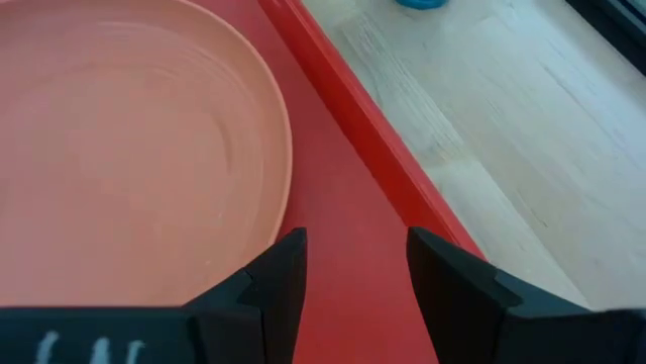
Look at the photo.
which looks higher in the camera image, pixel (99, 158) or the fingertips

pixel (99, 158)

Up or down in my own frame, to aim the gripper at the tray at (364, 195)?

down

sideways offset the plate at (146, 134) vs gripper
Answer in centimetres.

12 centimeters to the left

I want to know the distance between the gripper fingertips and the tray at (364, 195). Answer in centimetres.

about 10 centimeters

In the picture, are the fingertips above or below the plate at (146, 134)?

below

